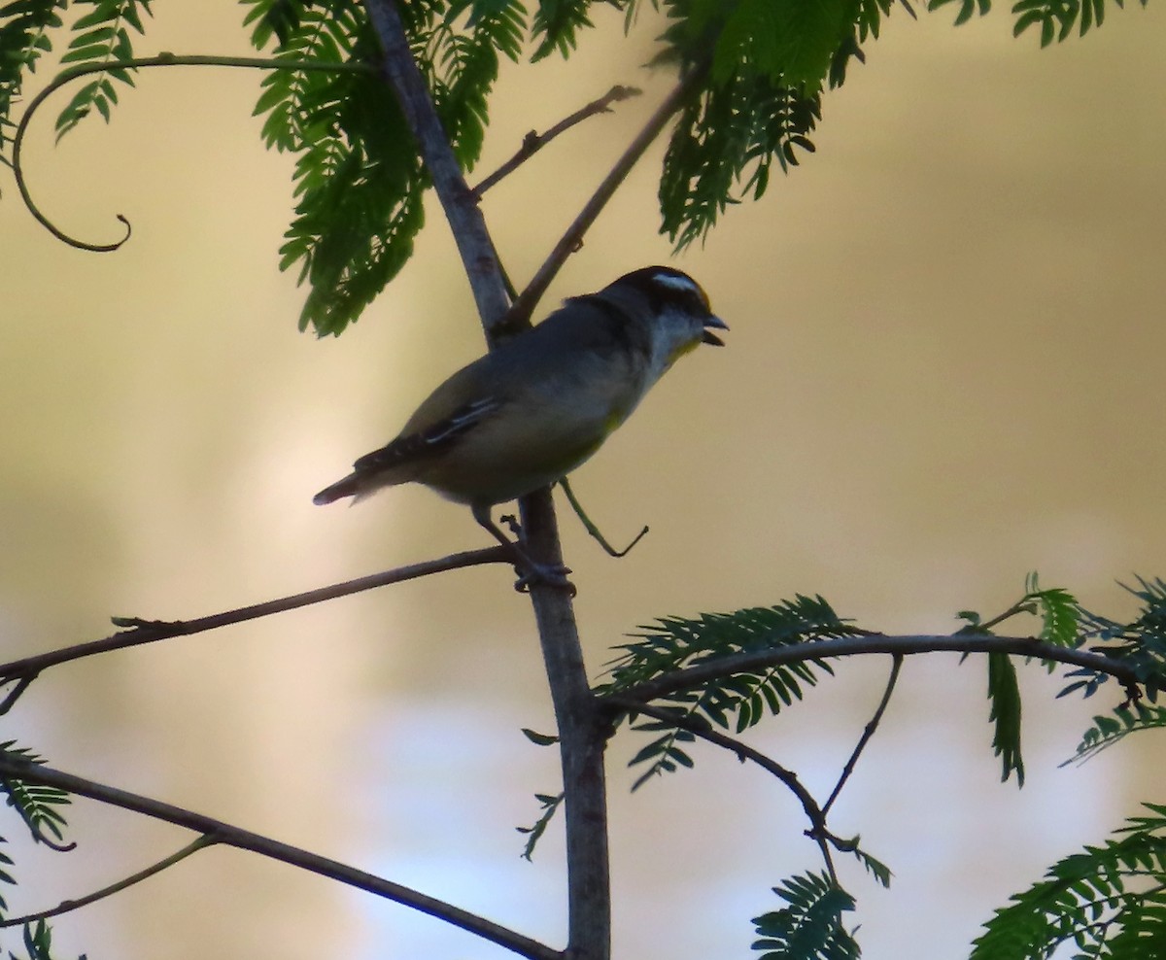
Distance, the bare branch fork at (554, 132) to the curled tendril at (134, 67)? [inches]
3.6 in
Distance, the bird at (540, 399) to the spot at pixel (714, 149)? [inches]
3.9 in
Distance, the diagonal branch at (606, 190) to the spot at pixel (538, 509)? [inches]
2.9 in
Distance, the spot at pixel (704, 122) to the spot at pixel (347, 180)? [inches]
3.8 in
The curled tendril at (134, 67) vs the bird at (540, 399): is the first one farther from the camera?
No.
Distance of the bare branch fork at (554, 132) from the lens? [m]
0.415 m, roughly.
